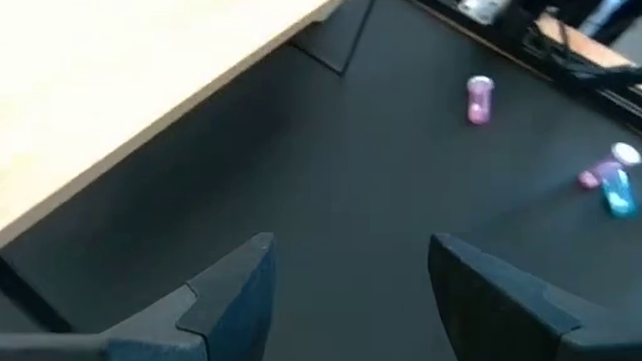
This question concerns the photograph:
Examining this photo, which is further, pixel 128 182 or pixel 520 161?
pixel 520 161

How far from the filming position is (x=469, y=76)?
1.855 feet

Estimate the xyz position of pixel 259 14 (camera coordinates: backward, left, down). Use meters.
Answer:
(-0.301, 0.046, -0.124)

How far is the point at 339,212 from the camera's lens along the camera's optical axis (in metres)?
0.400

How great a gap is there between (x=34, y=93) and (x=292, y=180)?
23.4 cm

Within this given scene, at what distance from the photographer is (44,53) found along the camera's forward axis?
0.770 feet

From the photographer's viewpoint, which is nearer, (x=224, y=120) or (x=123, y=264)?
(x=123, y=264)

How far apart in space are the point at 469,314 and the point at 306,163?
346 millimetres

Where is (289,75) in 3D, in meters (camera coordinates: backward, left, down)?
(-0.483, 0.038, -0.125)

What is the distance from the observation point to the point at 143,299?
1.034 feet

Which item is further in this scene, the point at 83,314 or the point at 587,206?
the point at 587,206

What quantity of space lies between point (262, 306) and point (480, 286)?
4.5 centimetres

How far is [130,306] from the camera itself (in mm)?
310

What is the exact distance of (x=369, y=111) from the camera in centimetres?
48.2

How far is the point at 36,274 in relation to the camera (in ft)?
1.003

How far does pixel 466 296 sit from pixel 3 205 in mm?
204

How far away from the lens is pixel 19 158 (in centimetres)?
19.7

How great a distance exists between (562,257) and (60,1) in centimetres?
50.7

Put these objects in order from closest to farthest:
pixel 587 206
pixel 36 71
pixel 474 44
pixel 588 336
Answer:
pixel 588 336 < pixel 36 71 < pixel 587 206 < pixel 474 44

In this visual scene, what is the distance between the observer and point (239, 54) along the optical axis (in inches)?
10.78

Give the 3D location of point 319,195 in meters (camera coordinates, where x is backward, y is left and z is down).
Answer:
(-0.405, 0.002, 0.015)

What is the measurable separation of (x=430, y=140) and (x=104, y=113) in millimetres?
361

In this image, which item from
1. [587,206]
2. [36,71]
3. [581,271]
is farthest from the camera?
[587,206]
